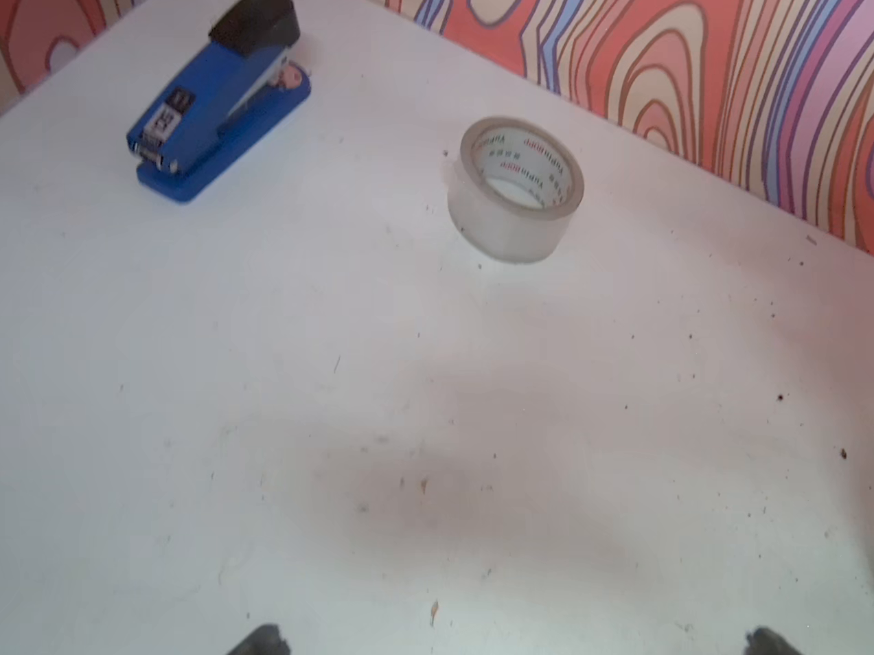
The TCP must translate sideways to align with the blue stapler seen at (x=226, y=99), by 18 centimeters to the left.
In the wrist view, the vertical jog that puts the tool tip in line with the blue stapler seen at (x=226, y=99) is 11 centimeters up.
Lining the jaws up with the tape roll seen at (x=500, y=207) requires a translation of 0 centimeters to the left and 5 centimeters up.
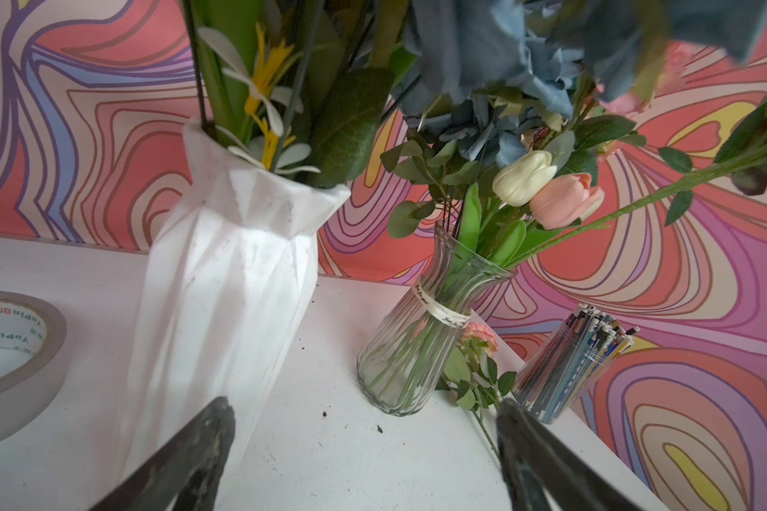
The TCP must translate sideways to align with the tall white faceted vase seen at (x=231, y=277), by 5 centimeters to the left.
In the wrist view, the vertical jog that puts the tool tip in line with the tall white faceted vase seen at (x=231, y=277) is 3 centimeters up.
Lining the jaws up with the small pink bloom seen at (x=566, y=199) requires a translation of 15 centimeters to the right and 2 centimeters up.
